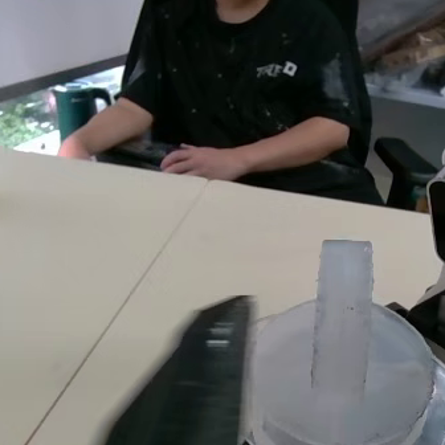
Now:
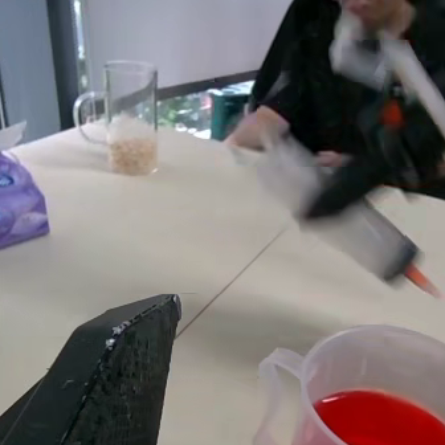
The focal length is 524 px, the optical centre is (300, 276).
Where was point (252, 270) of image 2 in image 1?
[117, 329]
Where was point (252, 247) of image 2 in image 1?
[114, 295]
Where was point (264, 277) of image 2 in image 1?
[133, 336]
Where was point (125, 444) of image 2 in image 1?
on the gripper
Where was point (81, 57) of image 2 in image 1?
out of view
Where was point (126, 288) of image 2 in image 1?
out of view
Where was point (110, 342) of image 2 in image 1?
on the gripper
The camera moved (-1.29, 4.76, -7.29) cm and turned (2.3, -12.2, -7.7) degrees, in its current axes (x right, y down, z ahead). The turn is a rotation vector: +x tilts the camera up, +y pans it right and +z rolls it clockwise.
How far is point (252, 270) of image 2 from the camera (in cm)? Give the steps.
Match in image 1: (117, 329)
Lens distortion: small
With the camera's turn undone = (117, 329) rotated by (-2.3, 12.2, 7.7) degrees = (228, 331)
Shift in y = 331 − 270 = 61 px
Pixels from centre = 331 − 276 = 55 px
Depth = (focal length × move down − pixels from centre × move ahead) / shift = (524 × 4.76 − 55 × (-7.29)) / 61 = (2494.24 − (-400.95)) / 61 = 2895.19 / 61 = 47.5 cm
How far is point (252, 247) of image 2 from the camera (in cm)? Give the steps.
Match in image 1: (114, 295)
Lens distortion: small
With the camera's turn undone = (114, 295) rotated by (-2.3, 12.2, 7.7) degrees = (230, 298)
Shift in y = 298 − 247 = 51 px
Pixels from centre = 298 − 276 = 22 px
Depth = (focal length × move down − pixels from centre × move ahead) / shift = (524 × 4.76 − 22 × (-7.29)) / 51 = (2494.24 − (-160.38)) / 51 = 2654.62 / 51 = 52.1 cm
